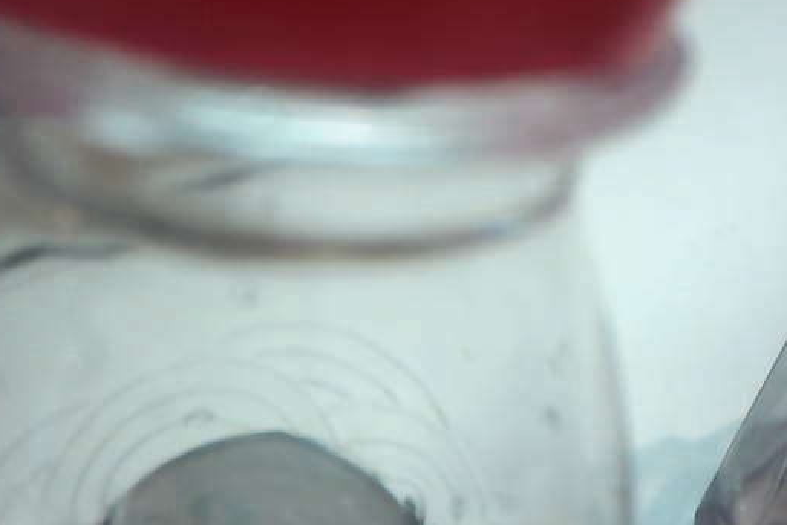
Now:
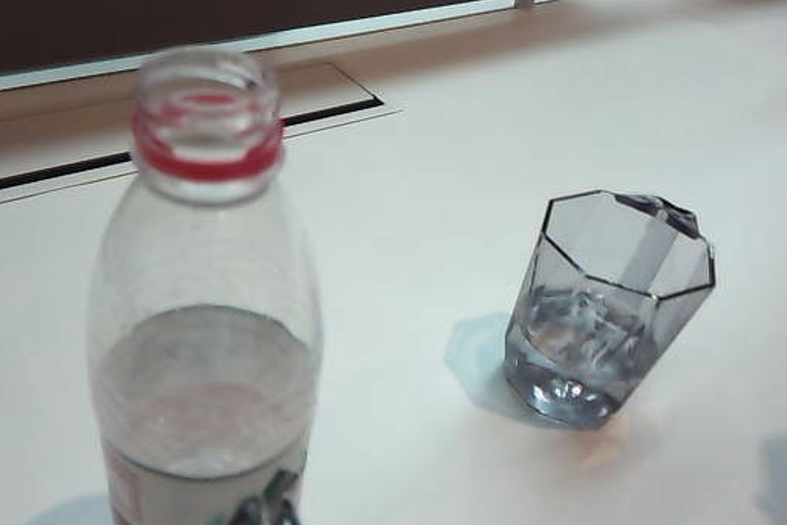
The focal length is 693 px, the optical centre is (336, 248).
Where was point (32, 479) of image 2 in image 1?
out of view
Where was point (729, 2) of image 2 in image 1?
out of view
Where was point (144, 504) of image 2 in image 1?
out of view
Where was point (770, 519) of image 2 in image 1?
out of view
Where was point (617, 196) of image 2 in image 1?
out of view
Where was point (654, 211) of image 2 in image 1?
out of view
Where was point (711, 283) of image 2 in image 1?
out of view
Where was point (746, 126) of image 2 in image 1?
out of view
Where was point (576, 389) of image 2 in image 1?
out of view
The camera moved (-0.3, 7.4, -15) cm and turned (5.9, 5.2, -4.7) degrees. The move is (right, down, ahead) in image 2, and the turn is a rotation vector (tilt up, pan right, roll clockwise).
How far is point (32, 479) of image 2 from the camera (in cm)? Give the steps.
In image 1: out of view, so can't triangulate
Estimated depth ≈ 31.4 cm
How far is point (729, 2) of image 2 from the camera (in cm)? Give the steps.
In image 1: out of view, so can't triangulate
Estimated depth ≈ 97.4 cm
